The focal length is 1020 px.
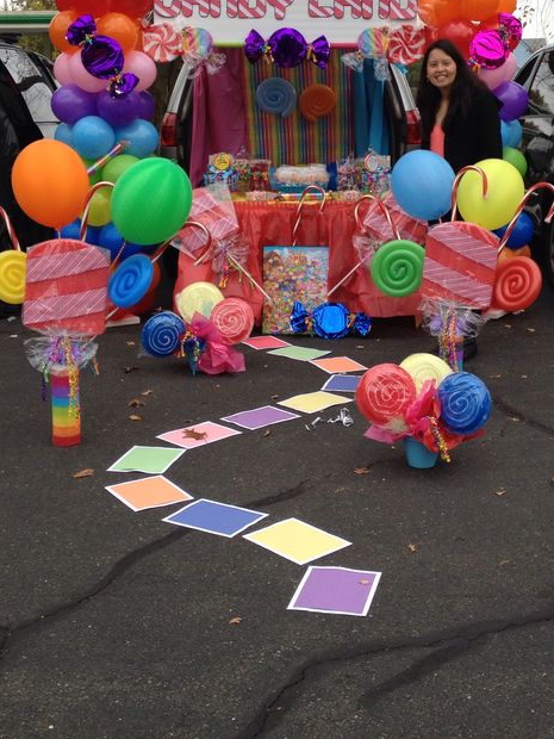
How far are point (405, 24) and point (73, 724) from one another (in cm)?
550

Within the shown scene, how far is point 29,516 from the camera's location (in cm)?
413

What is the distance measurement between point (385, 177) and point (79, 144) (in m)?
2.27

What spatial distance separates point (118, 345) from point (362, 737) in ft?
15.5

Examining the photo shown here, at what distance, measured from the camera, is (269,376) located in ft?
20.0

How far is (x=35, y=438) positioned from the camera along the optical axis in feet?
16.7

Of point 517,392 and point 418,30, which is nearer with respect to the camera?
point 517,392

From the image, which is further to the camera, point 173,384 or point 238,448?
point 173,384

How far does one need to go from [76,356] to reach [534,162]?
4.91m

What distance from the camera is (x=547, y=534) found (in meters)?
3.83

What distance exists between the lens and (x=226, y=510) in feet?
13.5

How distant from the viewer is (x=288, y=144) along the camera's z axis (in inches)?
322

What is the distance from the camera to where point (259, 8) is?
22.7 ft

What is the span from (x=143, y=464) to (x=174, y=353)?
1.69m

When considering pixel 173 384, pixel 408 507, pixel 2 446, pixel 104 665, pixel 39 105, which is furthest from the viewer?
pixel 39 105

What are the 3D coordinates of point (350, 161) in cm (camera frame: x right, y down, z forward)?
(58, -163, 788)

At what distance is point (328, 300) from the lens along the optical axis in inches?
280

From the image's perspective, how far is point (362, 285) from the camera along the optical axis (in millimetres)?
7075

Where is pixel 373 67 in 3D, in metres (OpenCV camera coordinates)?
(0.75, -2.36, 7.77)

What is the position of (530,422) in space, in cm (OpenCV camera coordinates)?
(129, 27, 515)

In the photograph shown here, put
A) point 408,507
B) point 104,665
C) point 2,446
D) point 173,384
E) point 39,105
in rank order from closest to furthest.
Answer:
point 104,665 < point 408,507 < point 2,446 < point 173,384 < point 39,105

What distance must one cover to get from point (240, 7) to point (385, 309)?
233 cm

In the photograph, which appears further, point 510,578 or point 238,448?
point 238,448
